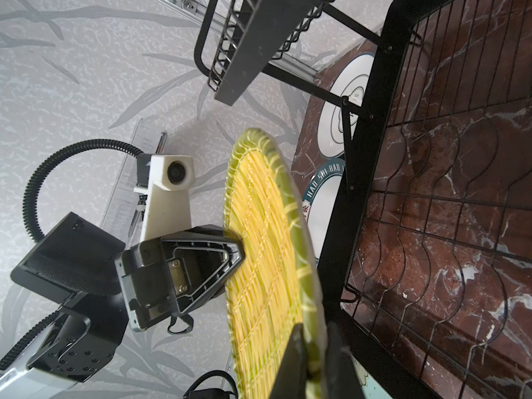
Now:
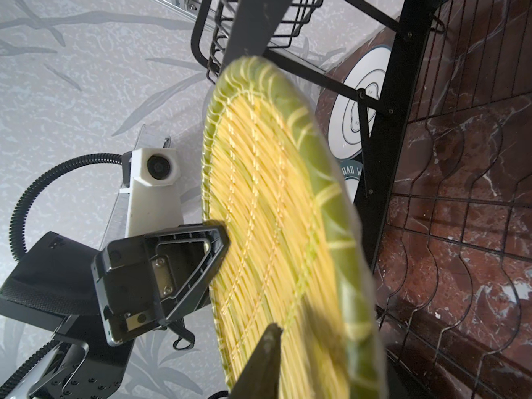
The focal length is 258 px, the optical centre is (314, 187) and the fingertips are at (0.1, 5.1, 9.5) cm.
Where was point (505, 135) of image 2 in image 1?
[463, 142]
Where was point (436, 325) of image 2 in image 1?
[402, 303]
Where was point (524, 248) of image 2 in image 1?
[473, 237]
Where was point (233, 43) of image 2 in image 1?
[234, 67]
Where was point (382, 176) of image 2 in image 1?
[362, 174]
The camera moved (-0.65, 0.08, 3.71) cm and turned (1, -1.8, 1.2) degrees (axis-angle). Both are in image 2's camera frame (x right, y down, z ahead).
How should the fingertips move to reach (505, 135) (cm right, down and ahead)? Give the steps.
In image 1: (463, 142)
Lens distortion: small
With the camera's turn undone = (463, 142) rotated by (-1, 1.8, -1.2) degrees = (473, 143)
Parallax in x = 473 − 505 = -32 px
Pixels from centre = 473 − 314 = 159 px
Depth = (focal length × move right − pixels from centre × move ahead) ÷ parallax = (258 × (-0.65) − 159 × 3.71) ÷ (-32) = (-167.7 − 589.89) ÷ (-32) = -757.59 ÷ (-32) = 23.7 cm
Right of the camera ≈ 17.7 cm
Down from the camera ≈ -4.5 cm
Offset = (right, down, depth) − fingertips = (17.7, -4.5, 23.7) − (0.1, 5.1, 9.5) = (17.6, -9.6, 14.2) cm
Would closing now pinch that exact spot? no
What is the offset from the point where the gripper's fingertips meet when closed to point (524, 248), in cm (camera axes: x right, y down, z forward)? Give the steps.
In image 1: (473, 237)
Lens distortion: small
With the camera's turn undone = (473, 237) rotated by (-1, 1.8, -1.2) degrees = (486, 239)
Parallax in x = 486 − 524 = -38 px
Pixels from centre = 486 − 314 = 172 px
Depth = (focal length × move right − pixels from centre × move ahead) ÷ parallax = (258 × (-0.65) − 172 × 3.71) ÷ (-38) = (-167.7 − 638.12) ÷ (-38) = -805.82 ÷ (-38) = 21.2 cm
Right of the camera ≈ 17.4 cm
Down from the camera ≈ 4.7 cm
Offset = (right, down, depth) − fingertips = (17.4, 4.7, 21.2) − (0.1, 5.1, 9.5) = (17.3, -0.4, 11.7) cm
Would closing now pinch that exact spot? no
